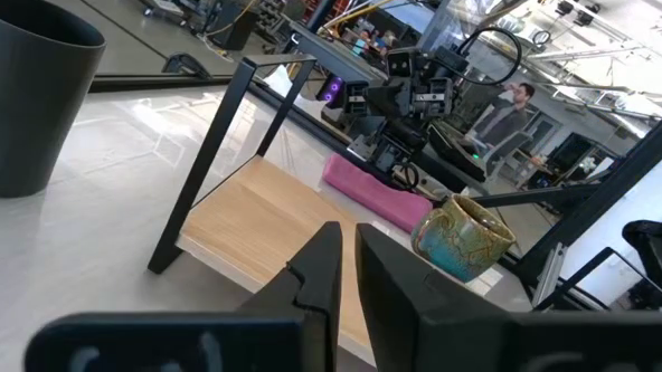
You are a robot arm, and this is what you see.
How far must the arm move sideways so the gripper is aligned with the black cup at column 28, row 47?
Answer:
Left: 184 millimetres
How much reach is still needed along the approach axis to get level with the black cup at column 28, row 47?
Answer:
131 millimetres
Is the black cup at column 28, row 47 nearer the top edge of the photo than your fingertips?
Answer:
Yes
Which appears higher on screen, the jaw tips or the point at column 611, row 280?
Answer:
The jaw tips
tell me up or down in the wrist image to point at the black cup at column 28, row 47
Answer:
Up
